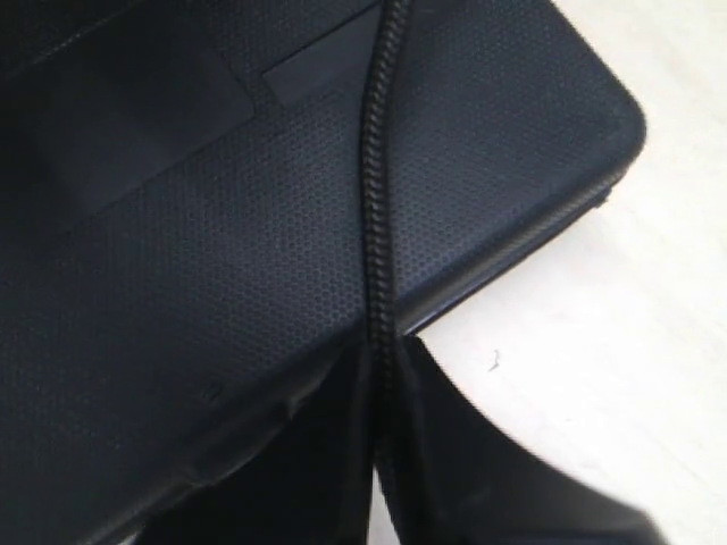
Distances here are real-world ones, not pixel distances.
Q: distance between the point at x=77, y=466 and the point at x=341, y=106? 4.1 in
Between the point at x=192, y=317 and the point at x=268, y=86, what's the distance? 2.4 in
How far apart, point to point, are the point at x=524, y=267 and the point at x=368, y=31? 3.9 in
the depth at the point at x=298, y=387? 5.2 in
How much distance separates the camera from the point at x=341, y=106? 5.7 in
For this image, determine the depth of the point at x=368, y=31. 5.8 in
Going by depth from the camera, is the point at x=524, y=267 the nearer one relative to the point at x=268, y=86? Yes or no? No
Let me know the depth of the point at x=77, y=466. 4.9 in
